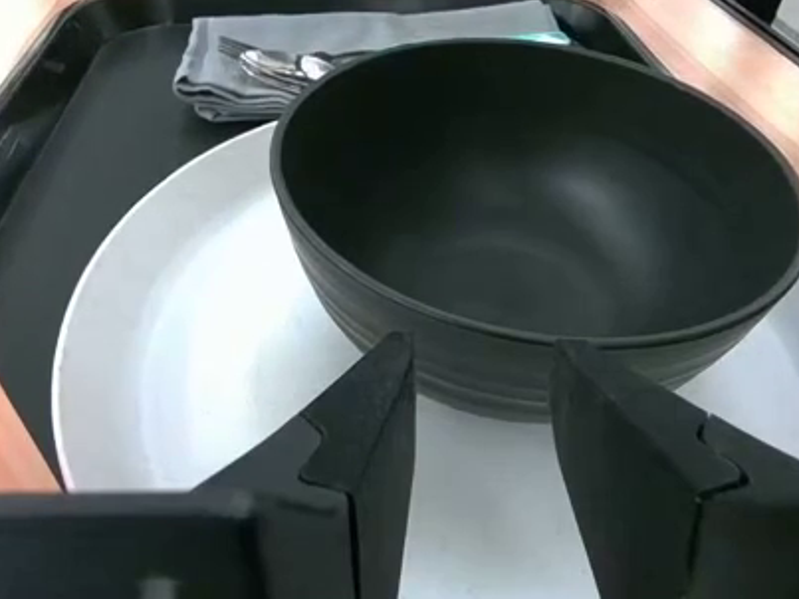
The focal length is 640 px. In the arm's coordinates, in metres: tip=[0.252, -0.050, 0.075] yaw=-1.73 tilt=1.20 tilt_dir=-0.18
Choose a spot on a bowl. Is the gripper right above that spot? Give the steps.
Bowl: pixel (538, 205)
Going straight down, the gripper lands at: (443, 576)
Offset right in the picture ≈ 0.037 m
Offset up in the picture ≈ 0.129 m
Picture right, in the arm's axes = (cos(yaw), sin(yaw)) = (cos(-1.73), sin(-1.73)) = (-0.159, -0.987)
Picture up, in the arm's axes = (-sin(yaw), cos(yaw)) = (0.987, -0.159)
Move = offset right × picture right + offset up × picture up = 0.037 × (-0.159, -0.987) + 0.129 × (0.987, -0.159) = (0.121, -0.057) m
New position = tip + move = (0.252, -0.050) + (0.121, -0.057) = (0.373, -0.107) m
Distance to move = √(0.121² + (-0.057)²) = 0.134 m
Lined up (within 0.02 m)? 0.134 ≥ 0.02, so no
